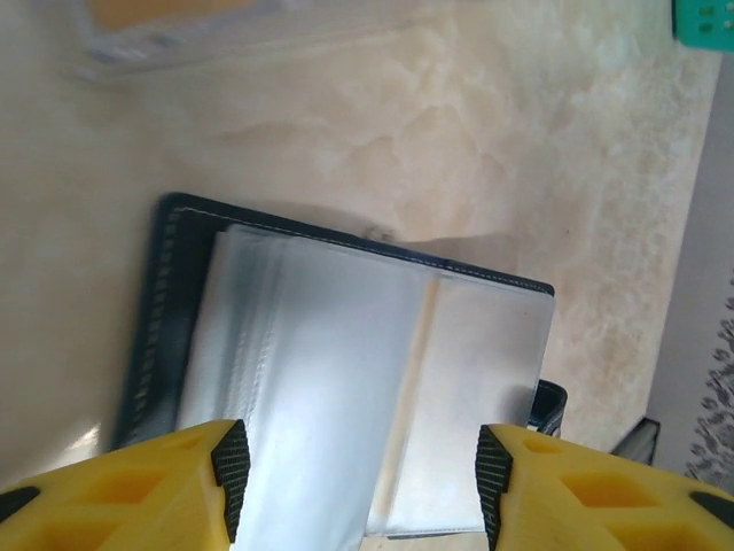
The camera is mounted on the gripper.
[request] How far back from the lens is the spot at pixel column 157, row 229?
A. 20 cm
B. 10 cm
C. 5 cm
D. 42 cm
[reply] B.
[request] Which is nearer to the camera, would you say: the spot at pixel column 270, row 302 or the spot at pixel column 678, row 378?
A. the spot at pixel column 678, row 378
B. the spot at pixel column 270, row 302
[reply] B.
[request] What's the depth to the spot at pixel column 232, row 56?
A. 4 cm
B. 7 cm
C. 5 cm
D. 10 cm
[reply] D.
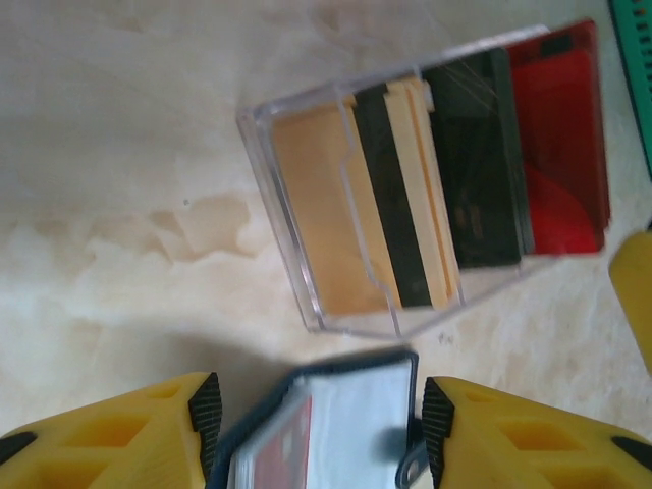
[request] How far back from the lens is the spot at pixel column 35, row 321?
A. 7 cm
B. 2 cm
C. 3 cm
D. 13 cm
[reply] D.
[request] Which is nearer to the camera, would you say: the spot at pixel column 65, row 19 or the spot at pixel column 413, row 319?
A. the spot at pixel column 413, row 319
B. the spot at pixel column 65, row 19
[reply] B.
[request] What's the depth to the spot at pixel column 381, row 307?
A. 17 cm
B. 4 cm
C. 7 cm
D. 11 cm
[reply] A.
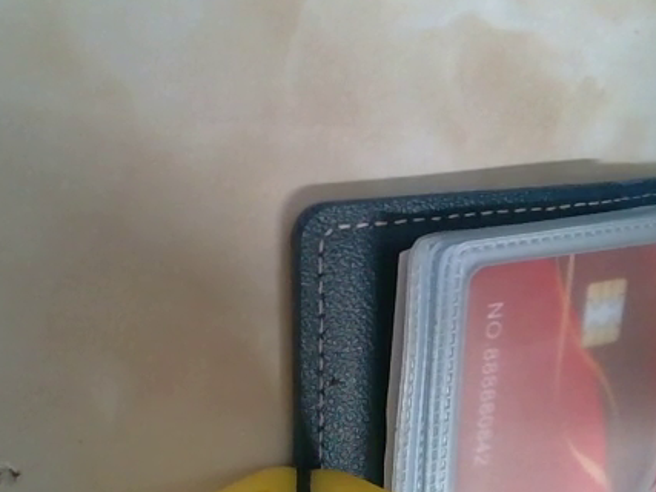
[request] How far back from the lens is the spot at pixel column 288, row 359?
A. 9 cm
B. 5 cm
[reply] A.
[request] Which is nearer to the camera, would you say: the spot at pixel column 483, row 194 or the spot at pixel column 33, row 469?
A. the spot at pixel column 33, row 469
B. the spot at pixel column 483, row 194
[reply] A.
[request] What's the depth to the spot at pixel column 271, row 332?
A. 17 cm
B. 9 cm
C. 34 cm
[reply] B.
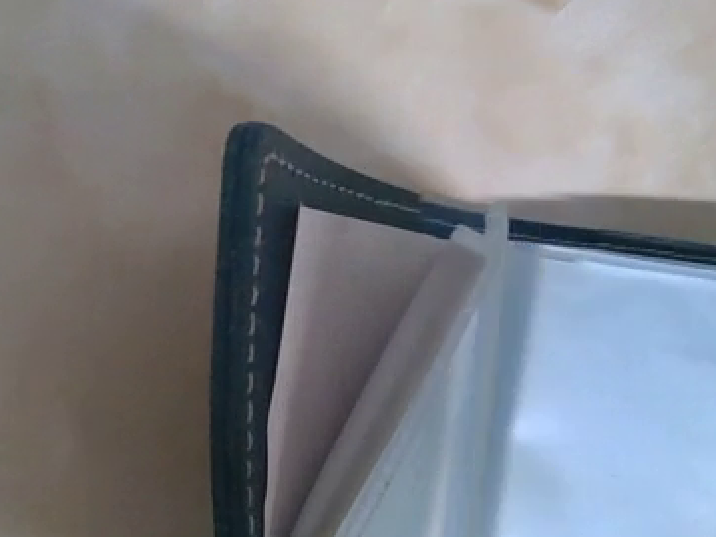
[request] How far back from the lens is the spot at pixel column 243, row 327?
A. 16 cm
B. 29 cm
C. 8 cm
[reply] C.
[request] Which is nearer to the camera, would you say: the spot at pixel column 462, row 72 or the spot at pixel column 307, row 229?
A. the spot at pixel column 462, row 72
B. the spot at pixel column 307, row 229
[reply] B.
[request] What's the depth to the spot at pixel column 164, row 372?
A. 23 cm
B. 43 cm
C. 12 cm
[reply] C.
